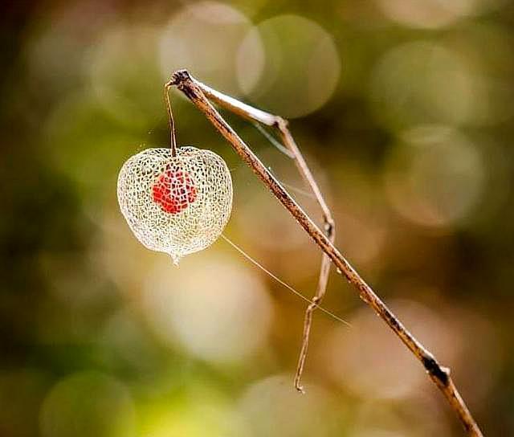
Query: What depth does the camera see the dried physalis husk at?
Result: 39.2 centimetres
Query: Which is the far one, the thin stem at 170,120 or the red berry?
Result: the red berry
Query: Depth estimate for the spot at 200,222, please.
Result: 37.2 centimetres
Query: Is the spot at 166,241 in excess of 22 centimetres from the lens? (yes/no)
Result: yes
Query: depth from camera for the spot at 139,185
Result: 38.6 centimetres
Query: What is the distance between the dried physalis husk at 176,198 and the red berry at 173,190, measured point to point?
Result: 0.3 centimetres
